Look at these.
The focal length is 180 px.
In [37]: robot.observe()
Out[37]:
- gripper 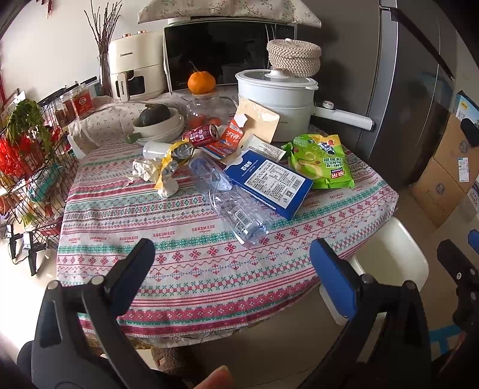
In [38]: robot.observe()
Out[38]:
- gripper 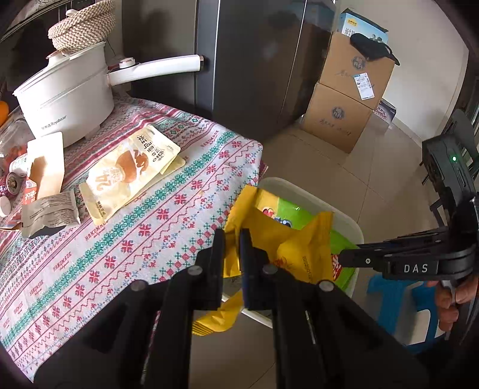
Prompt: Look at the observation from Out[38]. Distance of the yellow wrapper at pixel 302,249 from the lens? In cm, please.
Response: 11.6 centimetres.

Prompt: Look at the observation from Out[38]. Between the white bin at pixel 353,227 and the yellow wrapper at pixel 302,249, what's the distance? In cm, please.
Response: 23.5 centimetres.

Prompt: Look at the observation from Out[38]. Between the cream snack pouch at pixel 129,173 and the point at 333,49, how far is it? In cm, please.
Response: 93.0 centimetres.

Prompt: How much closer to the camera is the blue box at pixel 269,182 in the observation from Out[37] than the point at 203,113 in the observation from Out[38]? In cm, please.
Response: 10.9 centimetres.

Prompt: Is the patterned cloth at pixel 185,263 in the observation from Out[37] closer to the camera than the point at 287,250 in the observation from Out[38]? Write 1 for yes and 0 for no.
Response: 0

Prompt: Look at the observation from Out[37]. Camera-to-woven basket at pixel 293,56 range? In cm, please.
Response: 38.1 centimetres.

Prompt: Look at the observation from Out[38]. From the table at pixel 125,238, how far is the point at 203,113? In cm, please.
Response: 37.9 centimetres.

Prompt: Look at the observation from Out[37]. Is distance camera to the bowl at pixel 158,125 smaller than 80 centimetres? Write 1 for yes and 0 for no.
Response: 1

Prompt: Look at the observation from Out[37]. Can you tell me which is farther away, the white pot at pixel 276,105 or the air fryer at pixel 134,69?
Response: The air fryer.

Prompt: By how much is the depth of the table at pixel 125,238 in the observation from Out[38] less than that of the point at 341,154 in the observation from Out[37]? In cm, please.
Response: 22.1 centimetres.

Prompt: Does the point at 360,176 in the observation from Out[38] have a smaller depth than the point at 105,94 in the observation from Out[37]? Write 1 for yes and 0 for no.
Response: 0

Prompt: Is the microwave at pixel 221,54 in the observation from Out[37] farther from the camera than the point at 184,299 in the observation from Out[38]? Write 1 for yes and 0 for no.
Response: 1

